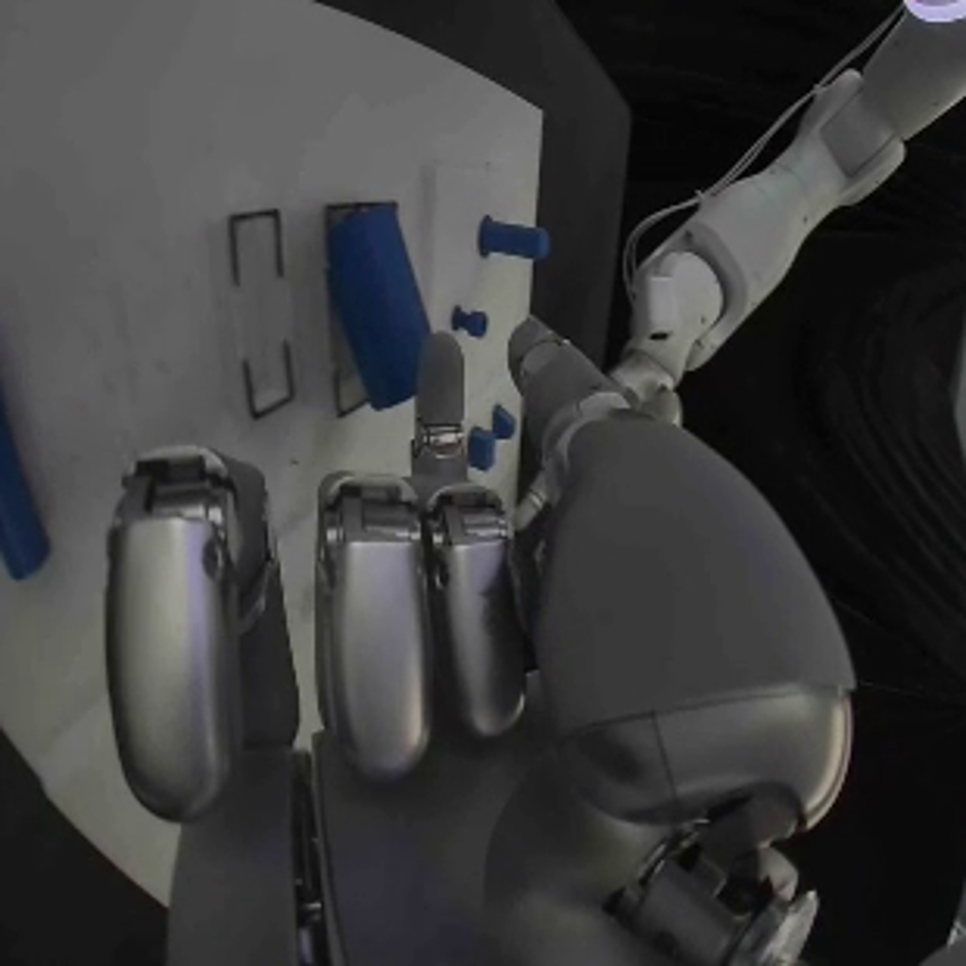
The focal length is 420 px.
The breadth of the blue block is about 3.3 cm.
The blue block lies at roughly 14.2 cm from the camera.
